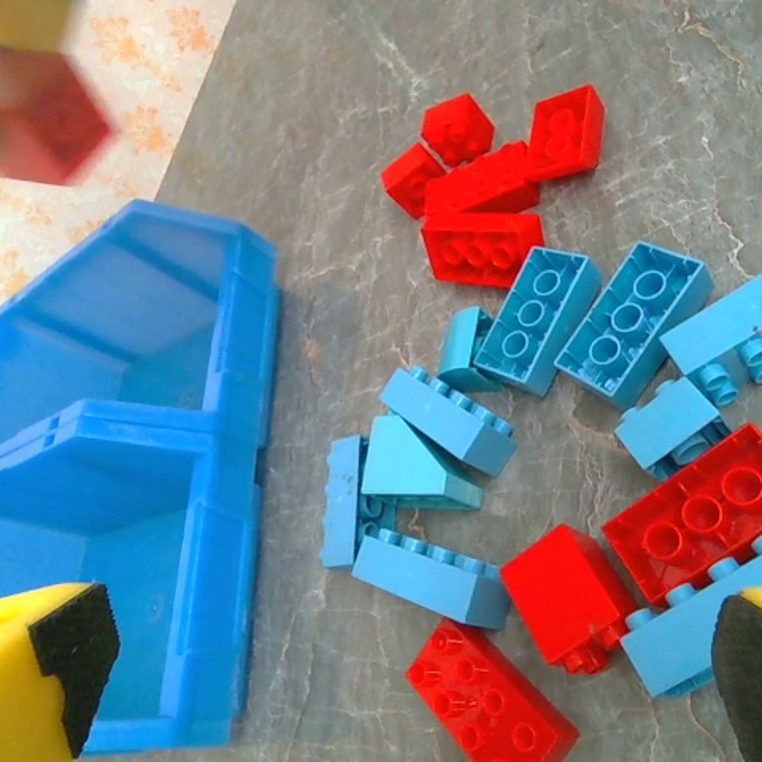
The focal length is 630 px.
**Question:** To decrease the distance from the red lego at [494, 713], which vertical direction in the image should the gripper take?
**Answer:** down

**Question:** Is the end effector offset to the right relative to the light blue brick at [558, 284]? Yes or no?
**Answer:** no

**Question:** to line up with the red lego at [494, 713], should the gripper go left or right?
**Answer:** right

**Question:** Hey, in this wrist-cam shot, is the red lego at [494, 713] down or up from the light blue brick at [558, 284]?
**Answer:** down

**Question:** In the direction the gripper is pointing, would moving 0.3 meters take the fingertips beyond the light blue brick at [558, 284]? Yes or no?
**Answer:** yes

